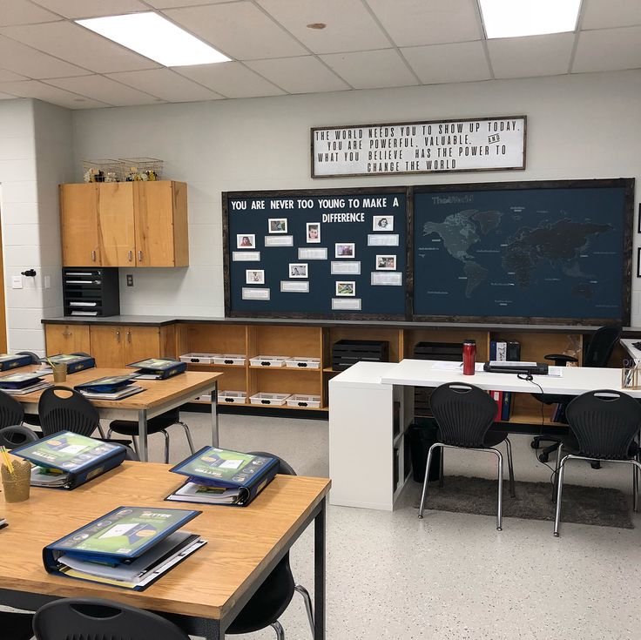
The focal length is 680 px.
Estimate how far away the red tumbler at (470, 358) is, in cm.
412.9
